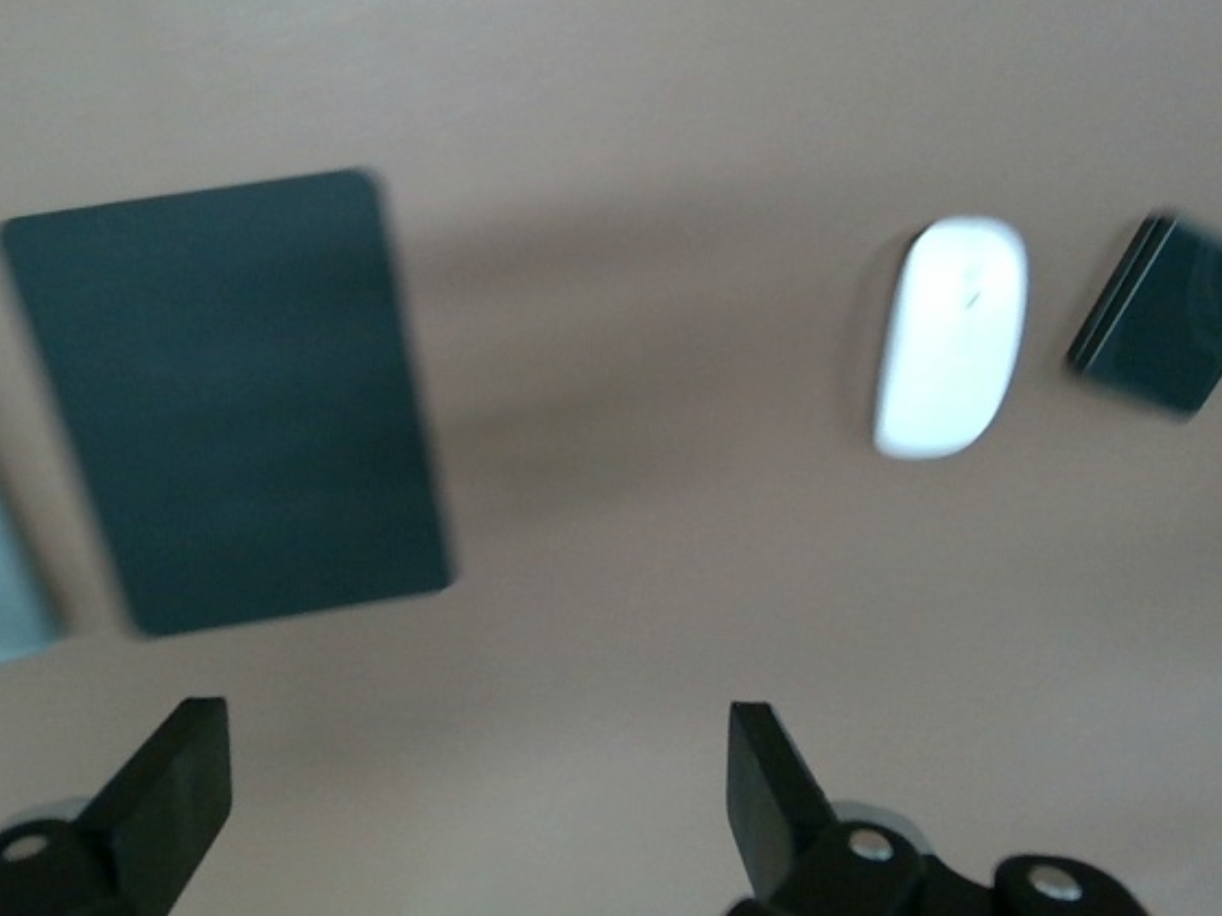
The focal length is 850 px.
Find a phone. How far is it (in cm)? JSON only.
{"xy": [1157, 318], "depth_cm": 41.0}
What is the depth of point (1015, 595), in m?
0.468
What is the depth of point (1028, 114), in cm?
38.1
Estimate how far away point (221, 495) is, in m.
0.397
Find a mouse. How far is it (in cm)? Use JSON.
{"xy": [952, 339], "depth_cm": 39.3}
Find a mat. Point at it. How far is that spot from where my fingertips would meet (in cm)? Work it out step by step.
Where the fingertips would meet: pixel (480, 721), depth ≈ 16.4 cm
Mat: pixel (219, 401), depth ≈ 38.2 cm
Forward = object depth - fingertip depth = 38.2 - 16.4 = 21.8 cm
Right of the fingertips ≈ -13.1 cm
Down from the fingertips ≈ -6.2 cm
Total distance = √(forward² + right² + down²) = √(21.8² + (-13.1)² + (-6.2)²) = 26.2 cm
